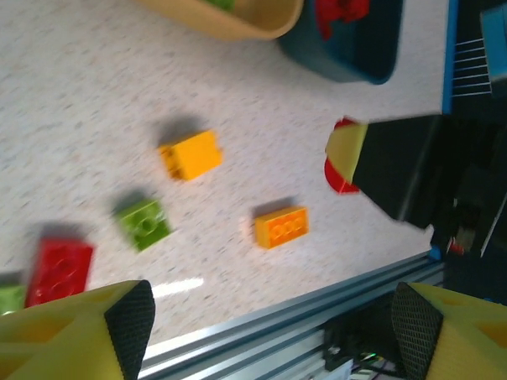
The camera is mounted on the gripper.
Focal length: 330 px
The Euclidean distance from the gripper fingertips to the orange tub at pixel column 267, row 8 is 29.2 cm.
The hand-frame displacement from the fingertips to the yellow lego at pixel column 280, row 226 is 0.8 cm to the right, 13.2 cm down and 22.1 cm forward.
